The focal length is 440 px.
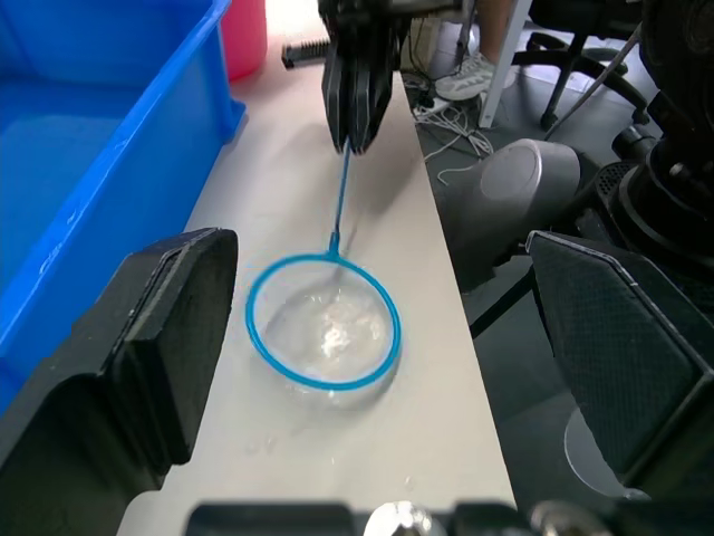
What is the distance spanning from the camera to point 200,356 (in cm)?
7.5

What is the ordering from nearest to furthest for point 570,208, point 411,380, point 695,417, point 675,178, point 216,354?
point 695,417 < point 216,354 < point 411,380 < point 675,178 < point 570,208

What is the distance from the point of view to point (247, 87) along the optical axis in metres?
0.361

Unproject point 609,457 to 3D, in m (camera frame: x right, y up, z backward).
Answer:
(0.042, -0.032, -0.072)

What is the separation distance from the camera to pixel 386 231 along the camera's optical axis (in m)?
0.276

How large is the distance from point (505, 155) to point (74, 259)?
1.189 ft

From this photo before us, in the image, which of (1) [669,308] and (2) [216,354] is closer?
(1) [669,308]

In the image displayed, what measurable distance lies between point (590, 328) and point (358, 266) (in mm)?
175

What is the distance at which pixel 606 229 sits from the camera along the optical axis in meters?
0.315

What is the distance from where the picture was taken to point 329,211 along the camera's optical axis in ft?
0.919

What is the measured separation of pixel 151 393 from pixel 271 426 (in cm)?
13.8

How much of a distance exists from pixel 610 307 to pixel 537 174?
12.93 inches

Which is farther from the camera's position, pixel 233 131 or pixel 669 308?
pixel 233 131

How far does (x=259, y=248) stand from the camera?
10.02 inches

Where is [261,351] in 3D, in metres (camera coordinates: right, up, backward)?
(-0.042, -0.039, -0.204)

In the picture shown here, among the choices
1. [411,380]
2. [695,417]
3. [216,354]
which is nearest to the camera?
[695,417]

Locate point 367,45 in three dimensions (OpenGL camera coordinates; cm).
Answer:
(0.8, 12.4, -24.7)

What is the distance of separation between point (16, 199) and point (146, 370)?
271mm

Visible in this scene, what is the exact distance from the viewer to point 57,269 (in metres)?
0.143

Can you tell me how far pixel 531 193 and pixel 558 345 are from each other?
312mm

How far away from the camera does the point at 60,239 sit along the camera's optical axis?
14.1 cm

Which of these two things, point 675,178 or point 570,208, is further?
point 570,208

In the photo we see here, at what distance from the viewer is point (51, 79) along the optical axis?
0.319m
